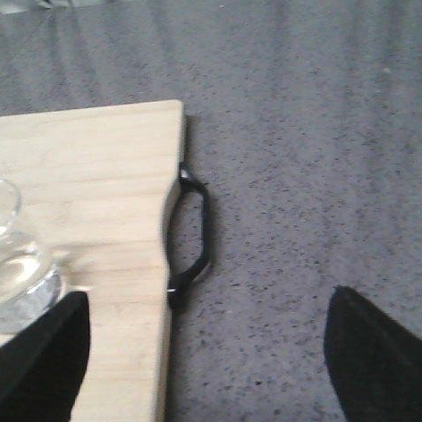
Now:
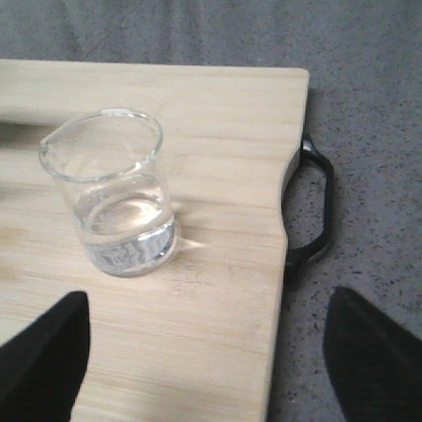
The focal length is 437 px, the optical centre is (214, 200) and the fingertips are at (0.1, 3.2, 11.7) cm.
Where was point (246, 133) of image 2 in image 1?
[127, 171]
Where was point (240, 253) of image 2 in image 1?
[125, 289]
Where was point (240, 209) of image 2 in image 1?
[125, 246]
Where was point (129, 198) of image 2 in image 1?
[10, 257]
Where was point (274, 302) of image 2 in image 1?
[157, 330]
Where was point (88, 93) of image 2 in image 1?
out of view
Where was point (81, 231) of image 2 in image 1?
out of view
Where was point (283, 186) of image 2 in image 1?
[165, 216]
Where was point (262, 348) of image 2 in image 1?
[148, 375]
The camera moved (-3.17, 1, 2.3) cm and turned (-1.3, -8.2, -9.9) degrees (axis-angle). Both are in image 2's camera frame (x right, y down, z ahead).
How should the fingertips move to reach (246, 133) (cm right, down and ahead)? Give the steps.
In image 1: (127, 171)
Lens distortion: small
Corrected for the turn = (127, 171) rotated by (1.3, 8.2, 9.9) degrees = (197, 153)
Disparity in x = 197 − 246 = -49 px
Pixels from centre = 197 − 214 = -17 px
Depth = (focal length × move right − pixels from centre × move ahead) ÷ disparity = (437 × (-3.17) − (-17) × 2.3) ÷ (-49) = (-1385.29 − (-39.1)) ÷ (-49) = -1346.19 ÷ (-49) = 27.5 cm
Right of the camera = (x − centre x) × depth ÷ focal length = (246 − 214) × 27.5 ÷ 437 = 2.0 cm
Down from the camera = (y − centre y) × depth ÷ focal length = (133 − 200) × 27.5 ÷ 437 = -4.2 cm
From the fingertips = (right, down, depth) − fingertips = (2.0, -4.2, 27.5) − (0.1, 3.2, 11.7) = (1.9, -7.4, 15.8) cm
Is that point where the fingertips would close? no
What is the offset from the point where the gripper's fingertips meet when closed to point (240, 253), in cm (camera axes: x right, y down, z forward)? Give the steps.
In image 1: (125, 289)
Lens distortion: small
Corrected for the turn = (125, 289) rotated by (1.3, 8.2, 9.9) degrees = (176, 266)
Disparity in x = 176 − 240 = -64 px
Pixels from centre = 176 − 214 = -38 px
Depth = (focal length × move right − pixels from centre × move ahead) ÷ disparity = (437 × (-3.17) − (-38) × 2.3) ÷ (-64) = (-1385.29 − (-87.4)) ÷ (-64) = -1297.89 ÷ (-64) = 20.3 cm
Right of the camera = (x − centre x) × depth ÷ focal length = (240 − 214) × 20.3 ÷ 437 = 1.2 cm
Down from the camera = (y − centre y) × depth ÷ focal length = (253 − 200) × 20.3 ÷ 437 = 2.5 cm
From the fingertips = (right, down, depth) − fingertips = (1.2, 2.5, 20.3) − (0.1, 3.2, 11.7) = (1.1, -0.7, 8.6) cm
Is that point where the fingertips would close? no
